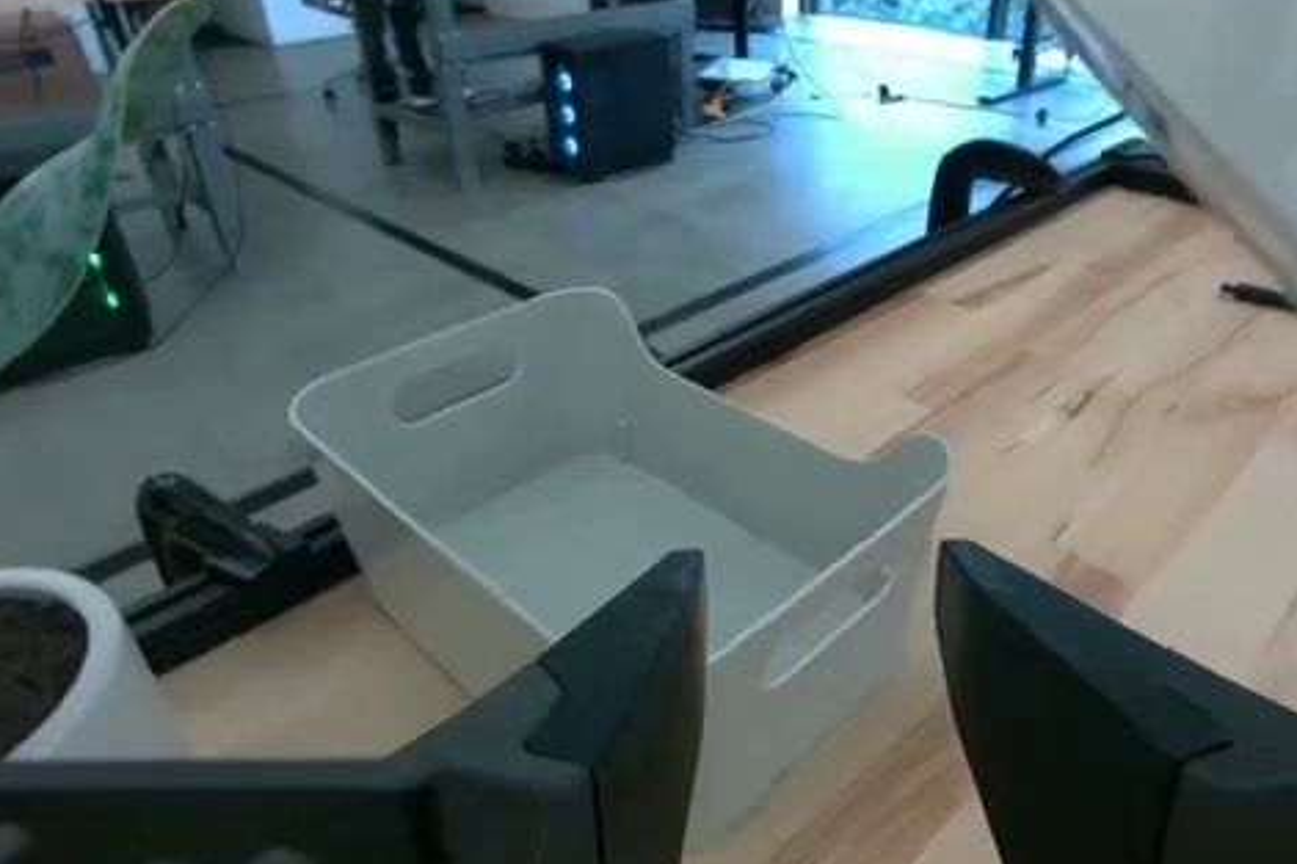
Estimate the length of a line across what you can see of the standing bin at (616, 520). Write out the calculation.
True size ≈ 22.4 cm
Opposite edges: (403, 346), (913, 720)
Apparent size = √((913 − 403)² + (720 − 346)²) = 632 px
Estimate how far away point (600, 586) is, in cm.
33.7
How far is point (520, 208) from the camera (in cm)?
315.5
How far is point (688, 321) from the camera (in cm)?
240.7
